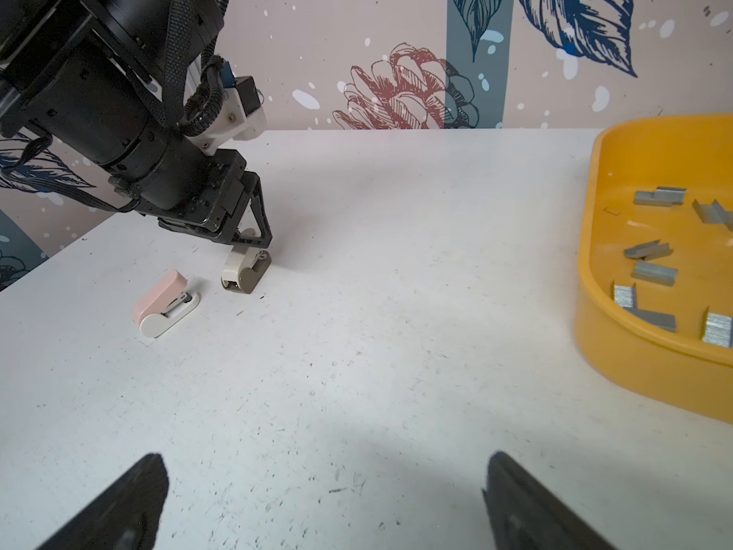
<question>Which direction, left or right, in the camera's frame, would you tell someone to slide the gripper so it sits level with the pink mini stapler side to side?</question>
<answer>left</answer>
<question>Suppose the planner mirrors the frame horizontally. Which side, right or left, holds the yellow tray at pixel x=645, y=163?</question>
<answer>left</answer>
